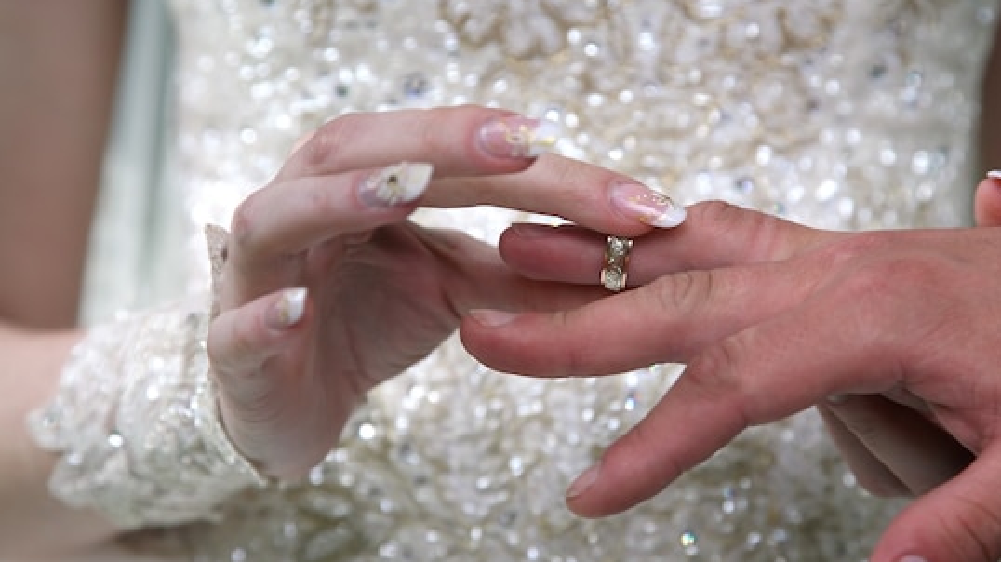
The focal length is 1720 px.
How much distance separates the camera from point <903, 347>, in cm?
Point <903, 347> sits about 40.0 centimetres away.
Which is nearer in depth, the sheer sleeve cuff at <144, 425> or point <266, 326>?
Point <266, 326> is closer.
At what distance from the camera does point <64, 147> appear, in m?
About 0.585 metres from the camera.
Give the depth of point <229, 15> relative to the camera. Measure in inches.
About 22.7 inches.
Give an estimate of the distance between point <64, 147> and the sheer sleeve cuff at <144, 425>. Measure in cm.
~13.2 centimetres
